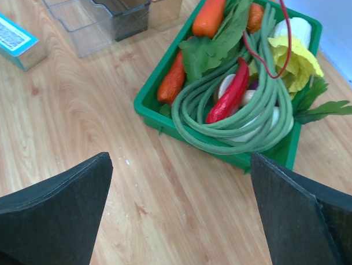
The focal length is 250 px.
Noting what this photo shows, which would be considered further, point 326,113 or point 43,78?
point 43,78

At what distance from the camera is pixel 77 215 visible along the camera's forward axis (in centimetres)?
10.5

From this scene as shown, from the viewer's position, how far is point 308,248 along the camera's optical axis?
0.083m

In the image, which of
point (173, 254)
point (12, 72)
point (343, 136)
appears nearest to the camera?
point (173, 254)

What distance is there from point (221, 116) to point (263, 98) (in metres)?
0.064

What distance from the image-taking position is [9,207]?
72 millimetres

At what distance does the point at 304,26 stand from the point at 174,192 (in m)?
0.397

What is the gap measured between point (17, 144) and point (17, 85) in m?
0.108

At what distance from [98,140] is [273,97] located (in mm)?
272

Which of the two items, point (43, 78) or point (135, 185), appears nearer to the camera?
point (135, 185)

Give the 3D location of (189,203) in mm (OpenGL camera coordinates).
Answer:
(20, -104, -368)

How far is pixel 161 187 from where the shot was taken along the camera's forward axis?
37.3cm

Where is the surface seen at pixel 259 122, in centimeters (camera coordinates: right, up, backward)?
(11.5, 1.3, -33.7)

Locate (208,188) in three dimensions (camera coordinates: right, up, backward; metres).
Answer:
(0.050, -0.086, -0.381)

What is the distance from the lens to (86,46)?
443 millimetres

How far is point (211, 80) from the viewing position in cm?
42.5

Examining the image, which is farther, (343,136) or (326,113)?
(343,136)

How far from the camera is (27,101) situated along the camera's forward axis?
0.406 metres

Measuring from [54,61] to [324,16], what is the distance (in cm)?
58.7

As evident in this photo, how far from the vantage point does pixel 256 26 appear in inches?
18.79

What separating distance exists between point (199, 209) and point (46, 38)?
0.413m

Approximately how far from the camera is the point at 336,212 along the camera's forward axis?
67mm

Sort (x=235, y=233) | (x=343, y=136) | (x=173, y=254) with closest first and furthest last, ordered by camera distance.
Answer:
(x=173, y=254) < (x=235, y=233) < (x=343, y=136)
